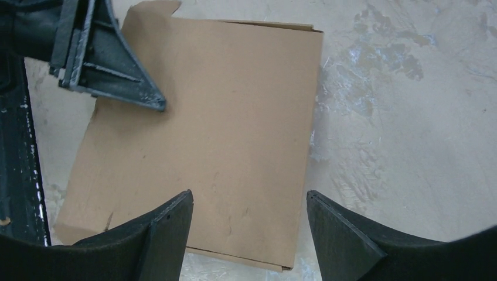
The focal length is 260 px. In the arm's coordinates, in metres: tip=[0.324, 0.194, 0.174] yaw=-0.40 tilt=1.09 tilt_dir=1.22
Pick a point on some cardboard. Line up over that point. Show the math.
Cardboard: pixel (221, 147)
Going straight down, the gripper lands at: (262, 199)
Error right in the picture ~ -0.042 m
Error up in the picture ~ 0.052 m
Picture right, in the arm's axes = (cos(yaw), sin(yaw)) = (cos(-0.40), sin(-0.40)) = (0.921, -0.389)
Picture up, in the arm's axes = (-sin(yaw), cos(yaw)) = (0.389, 0.921)
Move = error right * picture right + error up * picture up = -0.042 * (0.921, -0.389) + 0.052 * (0.389, 0.921) = (-0.018, 0.064) m
Goal = tip + move = (0.324, 0.194) + (-0.018, 0.064) = (0.306, 0.258) m
Length of the move = sqrt((-0.018)**2 + 0.064**2) = 0.066 m
Lined up already (within 0.02 m)? 0.066 >= 0.02, so no
